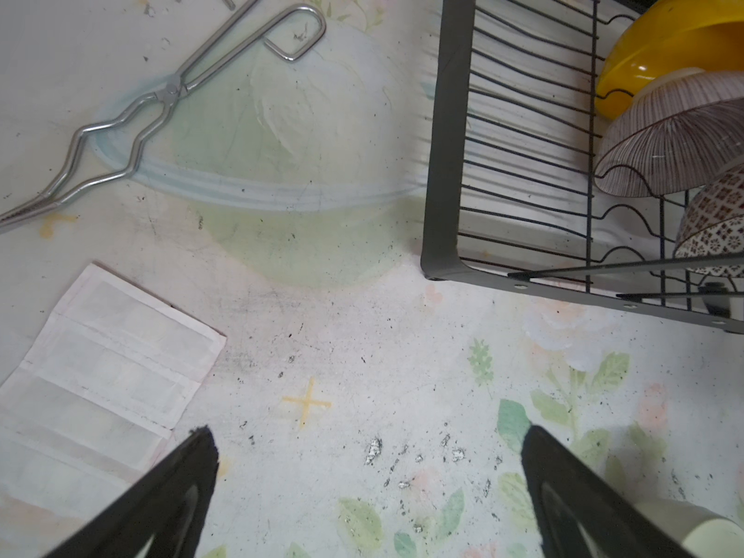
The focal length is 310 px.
Suppose two grippers wait at opposite side edges of the image. Which one, right or left, has the shorter reach to the paper at 70,431?
left
In a vertically flipped version of this photo, is the patterned bowl at 737,217 on the right or left?
right
If I flick the patterned bowl at 737,217 sideways toward whichever left-or-right border of the image is closest, does it go left or right?
right
For someone looking through this camera's viewfinder, is the yellow bowl at 712,36 on their left or right?
right
